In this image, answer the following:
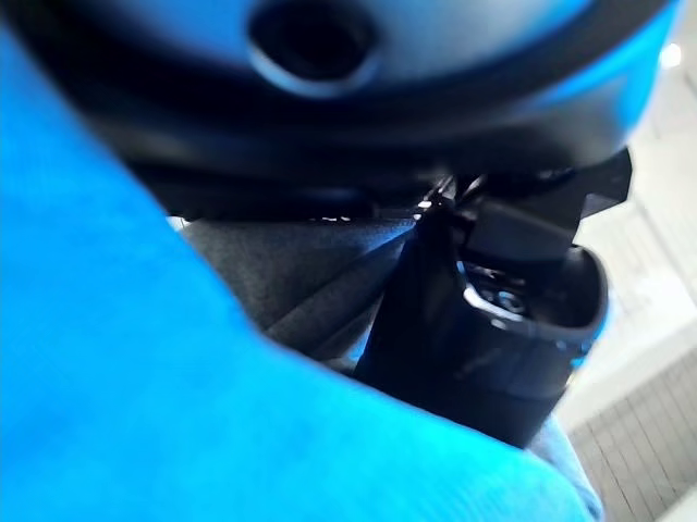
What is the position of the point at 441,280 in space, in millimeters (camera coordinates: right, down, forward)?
(15, 1, 62)

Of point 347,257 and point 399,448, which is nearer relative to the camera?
point 399,448

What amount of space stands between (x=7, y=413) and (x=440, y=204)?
0.081 meters

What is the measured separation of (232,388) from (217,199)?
3.9cm

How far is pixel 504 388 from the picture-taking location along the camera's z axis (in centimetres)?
6.2

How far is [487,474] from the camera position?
54 millimetres

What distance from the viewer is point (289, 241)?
8.2 centimetres

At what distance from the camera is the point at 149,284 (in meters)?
0.054

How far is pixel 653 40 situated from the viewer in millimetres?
46

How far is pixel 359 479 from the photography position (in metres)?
0.048

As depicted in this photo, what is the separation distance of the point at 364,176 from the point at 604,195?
0.175ft

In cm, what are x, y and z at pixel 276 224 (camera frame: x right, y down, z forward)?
(-2.2, -1.2, 8.1)

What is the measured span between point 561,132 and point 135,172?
75mm

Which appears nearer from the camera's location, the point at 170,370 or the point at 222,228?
the point at 170,370

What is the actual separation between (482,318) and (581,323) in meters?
0.019

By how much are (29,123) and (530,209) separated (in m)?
0.081

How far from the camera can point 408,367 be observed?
68 mm

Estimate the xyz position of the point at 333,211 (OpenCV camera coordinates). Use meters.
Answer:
(-0.007, -0.014, 0.077)

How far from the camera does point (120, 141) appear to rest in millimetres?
55

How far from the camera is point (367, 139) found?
0.185 feet
